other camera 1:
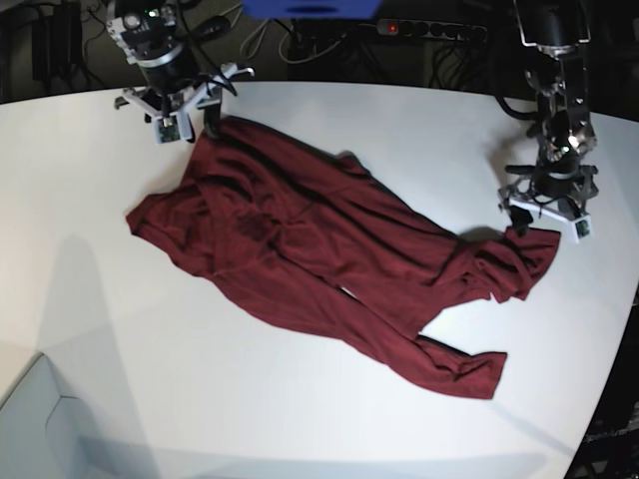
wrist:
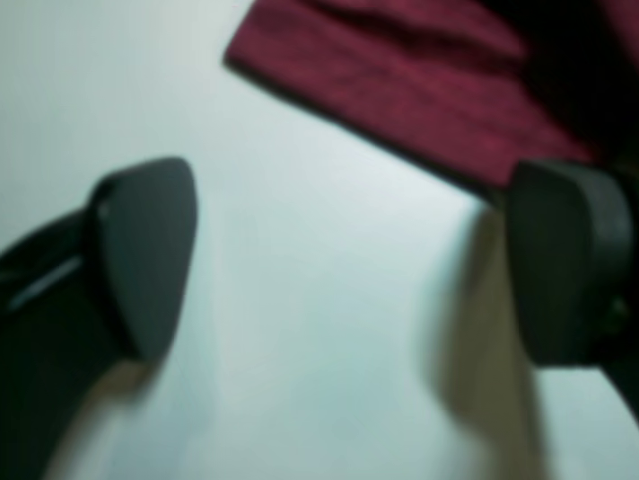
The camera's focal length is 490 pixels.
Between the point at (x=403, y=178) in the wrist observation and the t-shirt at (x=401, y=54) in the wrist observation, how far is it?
1.4 in.
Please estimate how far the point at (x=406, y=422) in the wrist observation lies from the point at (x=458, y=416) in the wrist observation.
0.5 in.
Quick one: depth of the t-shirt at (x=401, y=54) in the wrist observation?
5.1 in.
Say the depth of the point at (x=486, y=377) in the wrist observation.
4.5 in.
